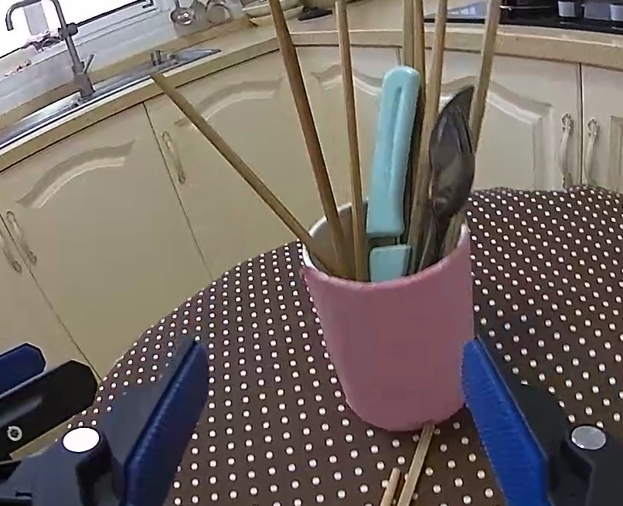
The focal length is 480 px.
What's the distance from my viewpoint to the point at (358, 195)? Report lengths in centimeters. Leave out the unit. 25.2
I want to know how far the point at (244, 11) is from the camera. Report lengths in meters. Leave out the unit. 1.520
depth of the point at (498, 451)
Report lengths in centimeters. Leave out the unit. 8.7
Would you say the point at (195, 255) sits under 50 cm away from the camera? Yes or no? No.
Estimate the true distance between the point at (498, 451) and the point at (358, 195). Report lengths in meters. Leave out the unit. 0.181
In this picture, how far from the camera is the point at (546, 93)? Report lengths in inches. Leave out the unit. 26.0
